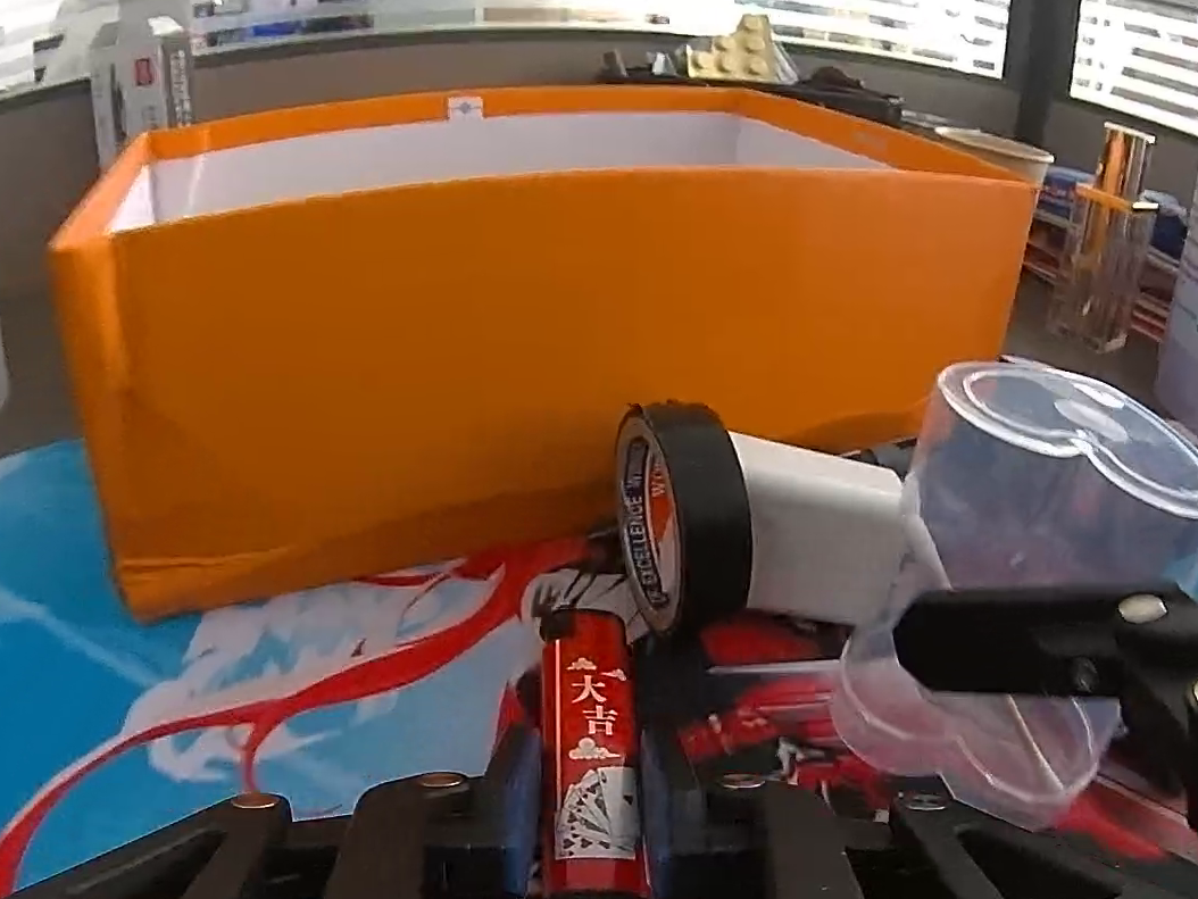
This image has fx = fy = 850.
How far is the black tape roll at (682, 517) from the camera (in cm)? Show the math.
Actual size ≈ 5.1 cm
Edge pixels: (677, 402), (691, 630)
Size in pixels = sqrt((691 - 677)^2 + (630 - 402)^2) = 228 px
Depth = focal length * actual size / size in pixels = 850 * 5.1 / 228 = 19.0 cm
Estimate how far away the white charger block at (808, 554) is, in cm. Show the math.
Actual size ≈ 4.0 cm
Edge pixels: (798, 616), (825, 455)
Size in pixels = sqrt((825 - 798)^2 + (616 - 455)^2) = 163 px
Depth = focal length * actual size / size in pixels = 850 * 4.0 / 163 = 20.9 cm
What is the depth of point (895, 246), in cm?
22.5
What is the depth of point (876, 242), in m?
0.222
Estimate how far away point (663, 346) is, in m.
0.215
